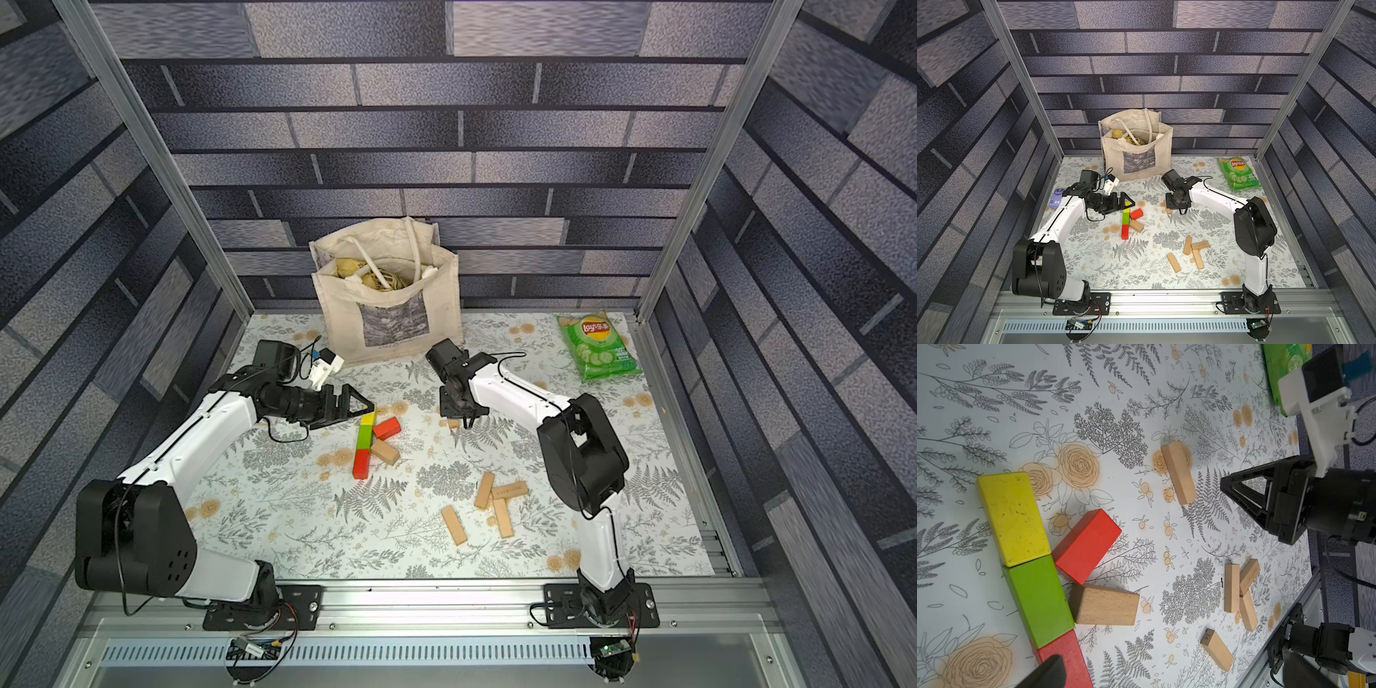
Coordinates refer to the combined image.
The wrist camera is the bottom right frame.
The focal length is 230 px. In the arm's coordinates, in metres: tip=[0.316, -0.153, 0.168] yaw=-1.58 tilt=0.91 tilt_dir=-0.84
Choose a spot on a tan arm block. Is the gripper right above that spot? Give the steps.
Tan arm block: at (1103, 605)
Spot straight below the gripper: (1069, 614)
Gap right in the picture ~ 0.030 m
Gap up in the picture ~ 0.003 m
Picture right, in the arm's axes = (cos(yaw), sin(yaw)) = (cos(-1.58), sin(-1.58)) = (-0.009, -1.000)
Picture up, in the arm's axes = (-sin(yaw), cos(yaw)) = (1.000, -0.009)
Move = gap right * picture right + gap up * picture up = 0.030 * (-0.009, -1.000) + 0.003 * (1.000, -0.009) = (0.003, -0.030) m
Target = tip + move = (0.316, -0.153) + (0.003, -0.030) = (0.319, -0.183) m
Length of the move = sqrt(0.003**2 + (-0.030)**2) = 0.030 m
Lined up (within 0.02 m)? 0.030 >= 0.02, so no
